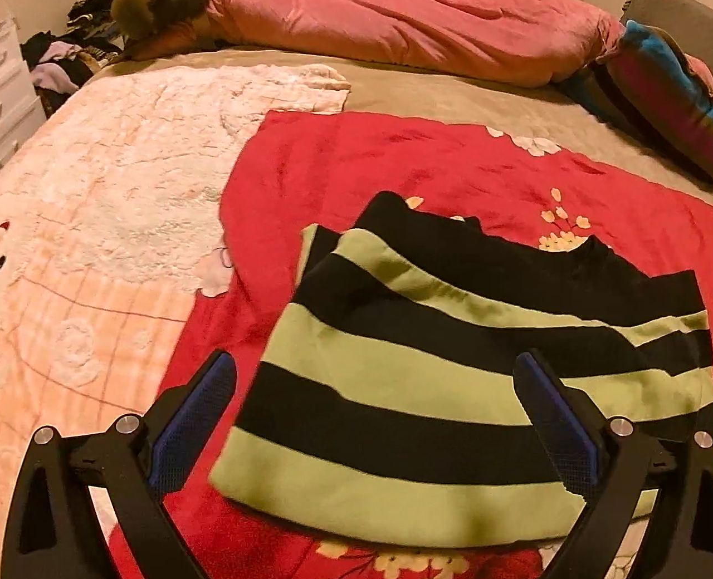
depth reading for pixel [350, 470] (millimeters):
163
pixel [307, 175] depth value (millimeters):
310
d(pixel [516, 328], pixel [307, 175]) (millimeters):
228
distance from camera to pixel [464, 155] (millimeters):
361
shallower of pixel [516, 328] and pixel [389, 109]:
pixel [516, 328]
